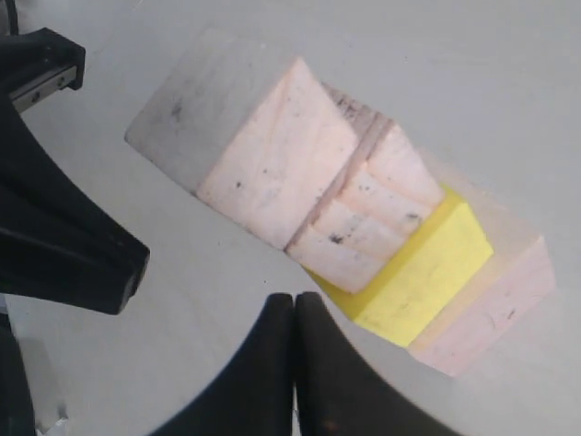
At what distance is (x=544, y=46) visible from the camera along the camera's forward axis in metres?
0.324

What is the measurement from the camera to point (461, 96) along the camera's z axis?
0.344 m

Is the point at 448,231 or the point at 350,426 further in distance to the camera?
the point at 448,231

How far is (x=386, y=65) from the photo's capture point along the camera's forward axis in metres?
0.395

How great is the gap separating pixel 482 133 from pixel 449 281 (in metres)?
0.170

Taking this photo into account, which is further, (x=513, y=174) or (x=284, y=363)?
(x=513, y=174)

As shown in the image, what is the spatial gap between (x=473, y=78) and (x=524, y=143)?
0.231 ft

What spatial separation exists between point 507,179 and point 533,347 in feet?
0.351

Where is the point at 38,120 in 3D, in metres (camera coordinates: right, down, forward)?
(-0.413, -0.160, 0.743)

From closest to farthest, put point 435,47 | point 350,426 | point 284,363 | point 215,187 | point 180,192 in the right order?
point 350,426, point 284,363, point 215,187, point 435,47, point 180,192

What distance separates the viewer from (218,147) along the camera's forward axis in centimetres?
10.4

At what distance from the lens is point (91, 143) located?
61.7 cm

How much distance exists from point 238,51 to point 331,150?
0.035 metres

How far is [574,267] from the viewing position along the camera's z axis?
0.262 metres

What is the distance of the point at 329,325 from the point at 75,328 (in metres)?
0.453

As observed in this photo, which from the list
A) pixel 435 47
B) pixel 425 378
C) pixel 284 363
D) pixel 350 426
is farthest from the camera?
pixel 435 47

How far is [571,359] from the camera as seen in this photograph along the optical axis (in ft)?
0.807

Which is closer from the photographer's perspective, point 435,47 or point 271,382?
point 271,382

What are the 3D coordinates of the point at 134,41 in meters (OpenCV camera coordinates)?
(-0.232, -0.263, 0.672)

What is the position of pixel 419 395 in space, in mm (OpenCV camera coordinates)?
(77, 106, 278)

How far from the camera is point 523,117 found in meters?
0.312

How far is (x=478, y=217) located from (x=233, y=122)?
6.09 inches

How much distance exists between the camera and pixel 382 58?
401mm
